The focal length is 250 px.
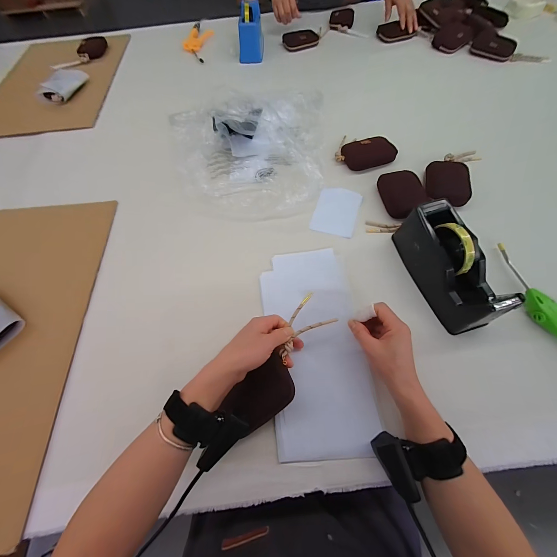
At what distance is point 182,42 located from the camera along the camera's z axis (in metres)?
0.804

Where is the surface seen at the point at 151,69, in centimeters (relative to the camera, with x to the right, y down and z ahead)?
(-38.8, -63.9, 76.2)

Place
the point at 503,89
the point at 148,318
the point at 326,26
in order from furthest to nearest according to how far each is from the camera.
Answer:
the point at 326,26 > the point at 503,89 > the point at 148,318

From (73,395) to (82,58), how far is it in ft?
3.338

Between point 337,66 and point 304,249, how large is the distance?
2.213 ft

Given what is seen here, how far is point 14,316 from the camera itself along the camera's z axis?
428mm

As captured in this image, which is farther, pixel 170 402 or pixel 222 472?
pixel 222 472

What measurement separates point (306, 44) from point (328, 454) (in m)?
1.084

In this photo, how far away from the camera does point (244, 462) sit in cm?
34.1

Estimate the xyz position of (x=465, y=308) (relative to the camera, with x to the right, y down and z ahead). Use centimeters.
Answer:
(27.3, 4.4, 36.3)

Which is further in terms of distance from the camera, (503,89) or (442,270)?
(503,89)

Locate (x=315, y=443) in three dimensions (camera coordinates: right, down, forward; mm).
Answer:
(52, 232, 351)

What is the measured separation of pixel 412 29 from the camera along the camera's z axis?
2.505ft

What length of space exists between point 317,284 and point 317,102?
55.8cm

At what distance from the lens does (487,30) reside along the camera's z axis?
0.713 meters

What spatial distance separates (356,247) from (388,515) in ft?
1.489

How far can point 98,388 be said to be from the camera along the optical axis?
395 mm

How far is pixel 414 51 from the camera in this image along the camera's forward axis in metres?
0.752

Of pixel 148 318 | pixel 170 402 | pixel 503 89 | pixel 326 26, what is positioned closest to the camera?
pixel 170 402

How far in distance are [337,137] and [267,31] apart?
1.945ft

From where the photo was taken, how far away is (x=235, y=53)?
0.795m

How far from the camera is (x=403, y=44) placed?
0.763m
